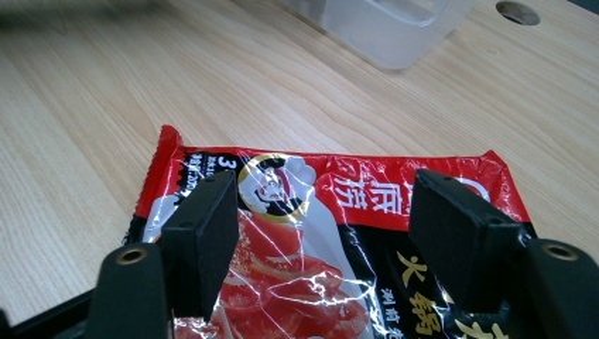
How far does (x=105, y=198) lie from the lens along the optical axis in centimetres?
17.5

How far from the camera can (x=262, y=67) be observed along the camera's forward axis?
9.86 inches

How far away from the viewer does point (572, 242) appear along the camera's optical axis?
194 mm

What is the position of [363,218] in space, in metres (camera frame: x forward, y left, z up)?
(0.156, -0.033, -0.025)

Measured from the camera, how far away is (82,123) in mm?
201

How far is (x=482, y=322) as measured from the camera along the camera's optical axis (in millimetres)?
132

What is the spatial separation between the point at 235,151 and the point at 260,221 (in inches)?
1.62

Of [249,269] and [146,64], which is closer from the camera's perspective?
[249,269]

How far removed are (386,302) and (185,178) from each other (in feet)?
0.353

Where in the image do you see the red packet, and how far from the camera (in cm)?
(332,212), 15.5 cm

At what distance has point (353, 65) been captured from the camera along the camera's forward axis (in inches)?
10.40

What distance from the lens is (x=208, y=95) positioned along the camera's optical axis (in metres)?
0.227

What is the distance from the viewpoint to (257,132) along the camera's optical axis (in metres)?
0.213

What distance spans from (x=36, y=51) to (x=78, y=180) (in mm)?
129

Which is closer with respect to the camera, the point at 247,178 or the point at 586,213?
the point at 247,178

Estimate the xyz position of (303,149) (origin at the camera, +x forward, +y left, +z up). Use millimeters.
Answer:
(210, -3, 14)

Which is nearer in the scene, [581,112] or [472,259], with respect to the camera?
[472,259]

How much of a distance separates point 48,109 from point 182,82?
0.290 feet
